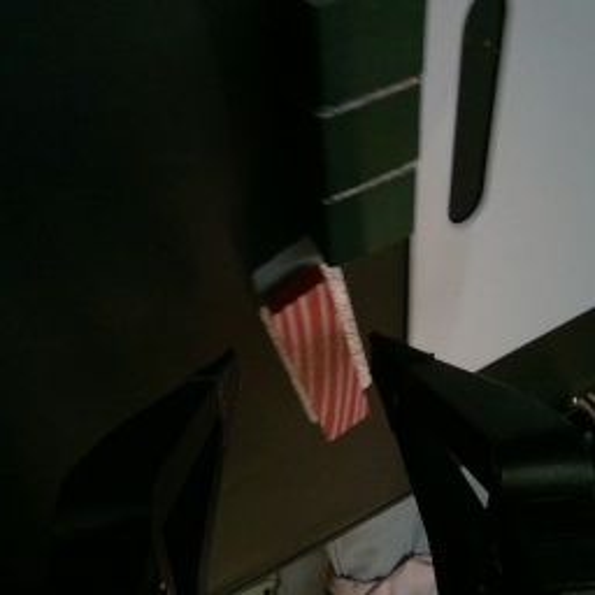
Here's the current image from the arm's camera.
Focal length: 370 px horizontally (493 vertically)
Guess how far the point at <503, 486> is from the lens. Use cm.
~7.1cm
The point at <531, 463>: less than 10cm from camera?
yes
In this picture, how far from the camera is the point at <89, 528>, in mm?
~68mm
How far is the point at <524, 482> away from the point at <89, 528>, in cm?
~8.4cm
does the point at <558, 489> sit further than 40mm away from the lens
yes
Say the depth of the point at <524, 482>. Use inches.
~2.8in
